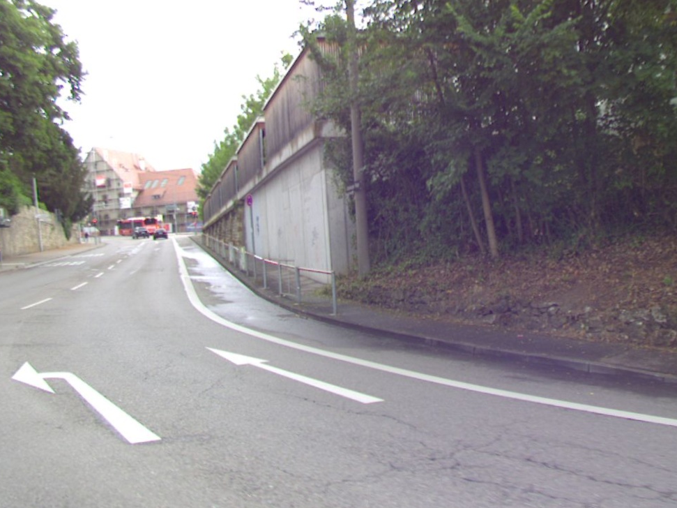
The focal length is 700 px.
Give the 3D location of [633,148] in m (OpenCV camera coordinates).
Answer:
(5.01, -1.73, 11.42)

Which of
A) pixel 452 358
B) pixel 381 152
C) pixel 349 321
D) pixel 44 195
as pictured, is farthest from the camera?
pixel 44 195

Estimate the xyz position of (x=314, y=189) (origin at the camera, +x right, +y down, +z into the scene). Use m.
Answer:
(-0.71, -1.94, 21.57)

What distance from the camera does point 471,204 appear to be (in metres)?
14.5

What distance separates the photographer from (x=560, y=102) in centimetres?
1086

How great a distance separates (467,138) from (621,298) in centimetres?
385

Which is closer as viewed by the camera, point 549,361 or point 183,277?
point 549,361

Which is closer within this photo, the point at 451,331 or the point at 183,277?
the point at 451,331

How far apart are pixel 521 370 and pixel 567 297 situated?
83.2 inches

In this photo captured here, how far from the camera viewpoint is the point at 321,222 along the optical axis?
68.7ft

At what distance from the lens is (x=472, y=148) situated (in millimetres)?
12549

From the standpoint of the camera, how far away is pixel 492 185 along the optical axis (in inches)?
481

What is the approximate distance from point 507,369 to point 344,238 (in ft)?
36.1

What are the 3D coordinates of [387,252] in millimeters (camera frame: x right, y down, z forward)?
(1286, -39, 17827)

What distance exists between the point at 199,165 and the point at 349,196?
53.2 meters

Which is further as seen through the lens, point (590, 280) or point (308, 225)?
point (308, 225)

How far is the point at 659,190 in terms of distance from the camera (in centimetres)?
1146

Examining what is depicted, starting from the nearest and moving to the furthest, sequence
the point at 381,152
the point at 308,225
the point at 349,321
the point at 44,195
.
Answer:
the point at 349,321, the point at 381,152, the point at 308,225, the point at 44,195

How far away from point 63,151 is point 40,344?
43.8 m

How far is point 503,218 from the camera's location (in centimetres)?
1396

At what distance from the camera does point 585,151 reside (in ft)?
39.7

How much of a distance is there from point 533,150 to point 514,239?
253 centimetres

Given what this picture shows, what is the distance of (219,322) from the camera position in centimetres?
1641
